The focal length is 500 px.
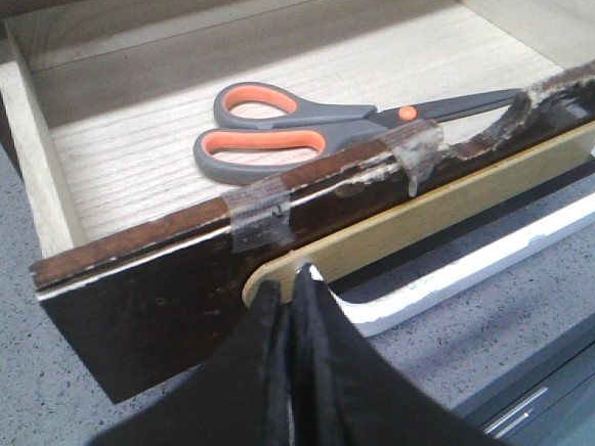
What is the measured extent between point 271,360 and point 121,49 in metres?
0.31

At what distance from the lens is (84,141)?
27.6cm

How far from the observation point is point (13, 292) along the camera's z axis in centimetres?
35.8

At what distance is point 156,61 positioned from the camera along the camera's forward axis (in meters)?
0.33

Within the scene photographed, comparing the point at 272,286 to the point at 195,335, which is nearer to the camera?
the point at 272,286

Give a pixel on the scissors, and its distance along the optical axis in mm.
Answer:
[305, 133], 262 mm

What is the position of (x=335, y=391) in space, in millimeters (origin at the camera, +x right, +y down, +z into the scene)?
(5, 22, 67)

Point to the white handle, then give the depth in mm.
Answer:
[459,276], 176 mm

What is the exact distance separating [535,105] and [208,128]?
6.67 inches

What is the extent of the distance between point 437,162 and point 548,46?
0.652ft

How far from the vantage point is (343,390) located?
0.07 metres

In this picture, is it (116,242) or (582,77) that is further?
(582,77)

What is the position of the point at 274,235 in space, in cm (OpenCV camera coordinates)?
(-0.7, 0.4, 16.0)

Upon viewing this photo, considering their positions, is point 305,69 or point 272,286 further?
point 305,69

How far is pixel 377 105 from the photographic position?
0.29m

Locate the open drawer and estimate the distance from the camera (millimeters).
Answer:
[153,287], 150 millimeters

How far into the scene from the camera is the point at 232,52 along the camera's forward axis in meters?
0.33

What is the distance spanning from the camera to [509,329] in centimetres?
32.6

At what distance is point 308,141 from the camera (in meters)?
0.26

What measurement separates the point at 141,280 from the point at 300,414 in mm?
72
